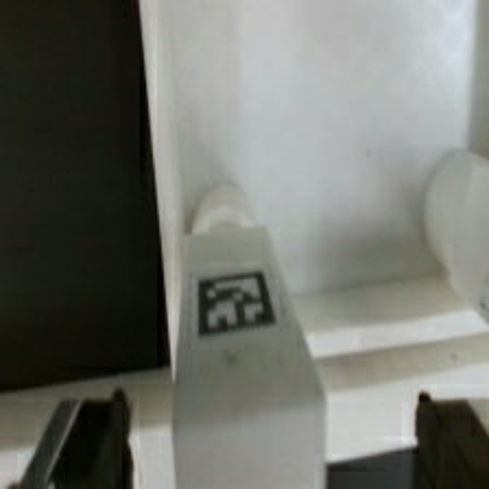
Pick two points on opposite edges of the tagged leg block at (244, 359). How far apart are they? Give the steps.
Real size ≈ 3.2 cm
Edges: (177, 359), (311, 359)
Size in the image = 311 - 177 = 134 px
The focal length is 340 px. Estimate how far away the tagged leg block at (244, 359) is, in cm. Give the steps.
Depth = focal length · real size / size in the image = 340 · 3.2 / 134 = 8.1 cm
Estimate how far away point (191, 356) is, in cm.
8.3
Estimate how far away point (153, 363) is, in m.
0.181
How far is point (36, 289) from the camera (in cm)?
17.0
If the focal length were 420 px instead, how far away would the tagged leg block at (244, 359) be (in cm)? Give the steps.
Depth = focal length · real size / size in the image = 420 · 3.2 / 134 = 10.0 cm
